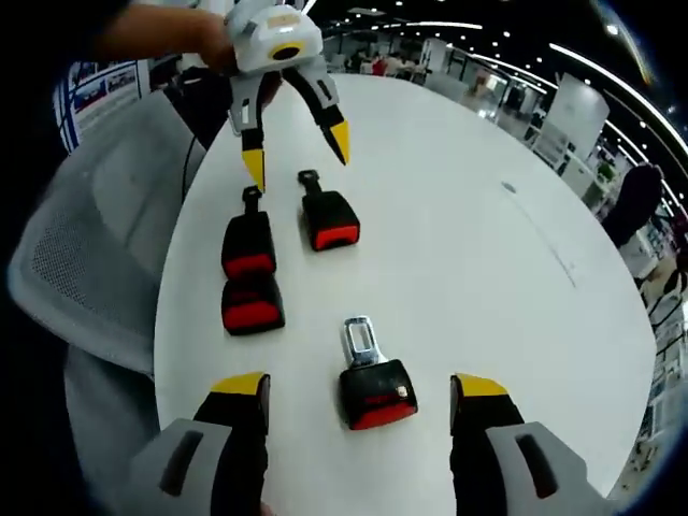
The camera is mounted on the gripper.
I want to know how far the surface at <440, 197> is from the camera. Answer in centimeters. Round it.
32 cm.
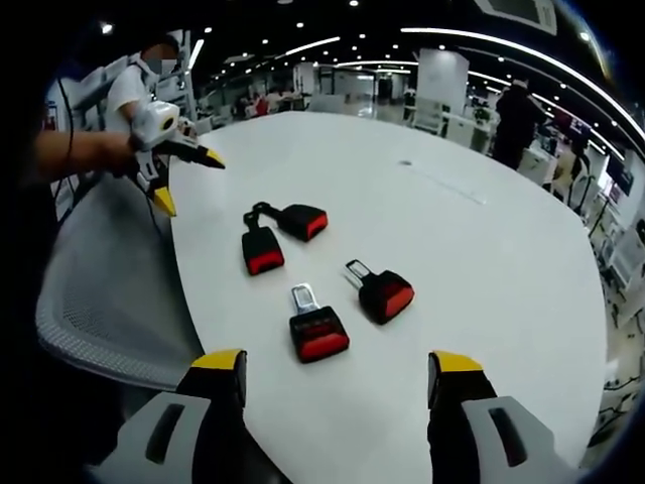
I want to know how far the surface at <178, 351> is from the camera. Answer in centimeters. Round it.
18 cm.
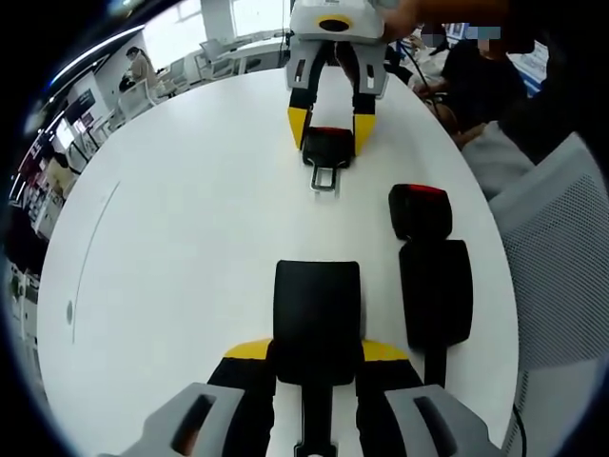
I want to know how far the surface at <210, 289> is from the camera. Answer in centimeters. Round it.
15 cm.
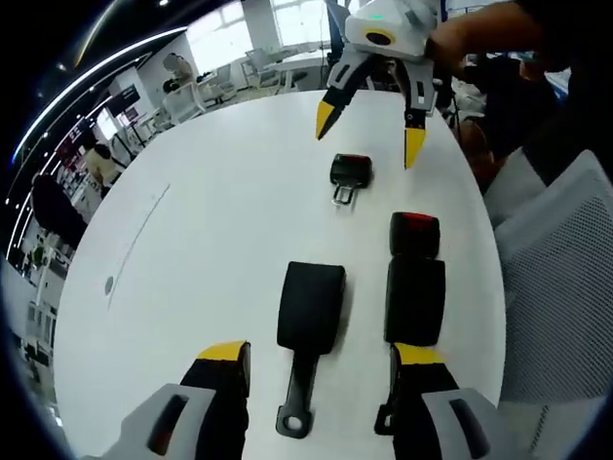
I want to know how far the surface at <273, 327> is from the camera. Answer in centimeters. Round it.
17 cm.
